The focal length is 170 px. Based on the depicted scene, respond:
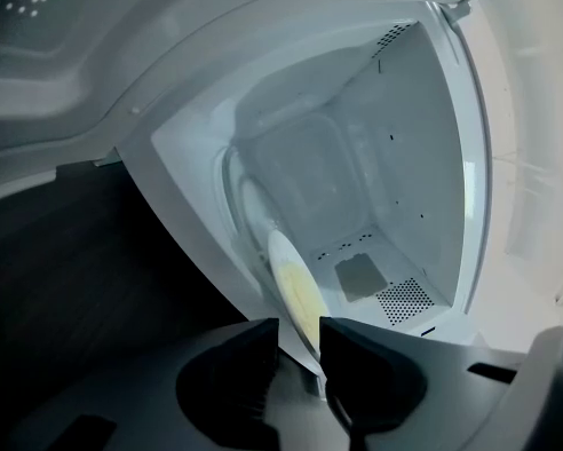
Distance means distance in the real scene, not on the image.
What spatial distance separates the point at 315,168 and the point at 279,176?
0.237 feet

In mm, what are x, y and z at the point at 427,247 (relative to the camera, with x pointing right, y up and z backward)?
(198, -29, -187)

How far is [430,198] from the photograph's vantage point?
0.150 metres

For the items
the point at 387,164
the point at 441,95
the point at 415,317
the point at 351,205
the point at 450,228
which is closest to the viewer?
the point at 441,95

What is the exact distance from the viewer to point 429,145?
114 millimetres

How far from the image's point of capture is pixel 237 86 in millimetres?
101

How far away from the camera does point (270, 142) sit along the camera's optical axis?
0.316m

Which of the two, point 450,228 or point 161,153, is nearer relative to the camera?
point 161,153

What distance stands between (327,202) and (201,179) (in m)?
0.282

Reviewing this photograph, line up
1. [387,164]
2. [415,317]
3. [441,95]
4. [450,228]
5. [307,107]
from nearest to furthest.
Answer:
1. [441,95]
2. [450,228]
3. [415,317]
4. [387,164]
5. [307,107]

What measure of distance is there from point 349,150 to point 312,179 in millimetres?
92

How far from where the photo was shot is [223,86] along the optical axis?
0.092 m

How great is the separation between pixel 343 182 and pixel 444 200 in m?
0.227

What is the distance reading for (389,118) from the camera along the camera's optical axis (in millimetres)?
160

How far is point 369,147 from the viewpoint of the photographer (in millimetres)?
258

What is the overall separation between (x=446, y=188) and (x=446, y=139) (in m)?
0.046

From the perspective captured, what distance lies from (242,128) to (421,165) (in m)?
0.235

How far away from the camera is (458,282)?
126 mm

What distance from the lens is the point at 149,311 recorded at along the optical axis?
91 millimetres

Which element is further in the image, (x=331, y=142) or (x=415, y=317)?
(x=331, y=142)

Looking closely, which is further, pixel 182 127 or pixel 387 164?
pixel 387 164

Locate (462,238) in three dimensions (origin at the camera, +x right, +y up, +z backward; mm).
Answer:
(160, -10, -106)

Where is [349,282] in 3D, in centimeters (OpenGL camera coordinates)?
(12.0, -10.2, -28.4)
